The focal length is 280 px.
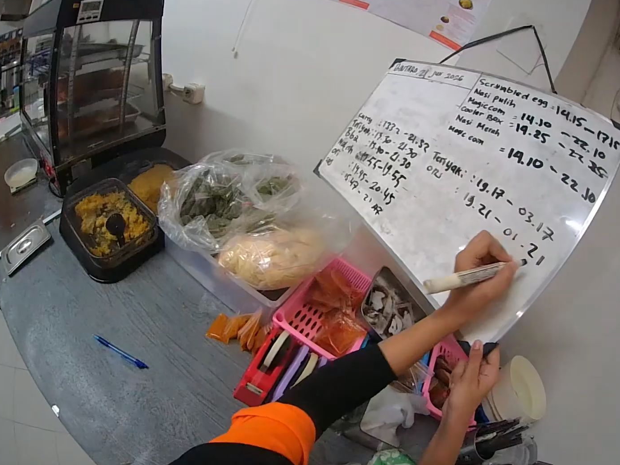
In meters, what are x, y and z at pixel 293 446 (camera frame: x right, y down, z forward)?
(-0.018, 0.195, 0.194)

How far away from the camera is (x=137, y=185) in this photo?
0.69 meters

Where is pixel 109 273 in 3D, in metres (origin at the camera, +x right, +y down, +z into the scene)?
(-0.491, 0.087, 0.531)

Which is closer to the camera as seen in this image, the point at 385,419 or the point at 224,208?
the point at 385,419

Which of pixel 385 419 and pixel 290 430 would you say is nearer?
pixel 290 430

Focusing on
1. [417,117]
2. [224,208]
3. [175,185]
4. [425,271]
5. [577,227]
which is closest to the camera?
[577,227]

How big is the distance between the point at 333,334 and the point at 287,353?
0.15 metres

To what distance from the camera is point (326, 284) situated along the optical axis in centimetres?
68.5

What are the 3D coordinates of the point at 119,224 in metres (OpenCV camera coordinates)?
(-0.503, -0.032, 0.597)

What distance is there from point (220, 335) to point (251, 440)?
373 millimetres

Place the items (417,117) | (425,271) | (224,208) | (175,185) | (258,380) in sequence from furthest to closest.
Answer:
(224,208)
(175,185)
(417,117)
(258,380)
(425,271)

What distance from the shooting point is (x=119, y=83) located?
24.37 inches

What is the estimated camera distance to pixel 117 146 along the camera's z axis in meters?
0.74

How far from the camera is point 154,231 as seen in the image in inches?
25.20

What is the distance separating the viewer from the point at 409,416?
0.43 metres

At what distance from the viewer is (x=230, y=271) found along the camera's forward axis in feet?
1.72

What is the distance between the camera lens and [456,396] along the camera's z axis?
240 millimetres

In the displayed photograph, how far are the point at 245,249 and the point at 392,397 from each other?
42.2 cm

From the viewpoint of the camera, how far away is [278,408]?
23.7 centimetres

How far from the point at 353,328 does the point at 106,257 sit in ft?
2.08

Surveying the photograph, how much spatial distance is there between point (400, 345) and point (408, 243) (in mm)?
179

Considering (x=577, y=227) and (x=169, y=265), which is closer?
(x=577, y=227)

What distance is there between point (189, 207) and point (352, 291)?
474 mm
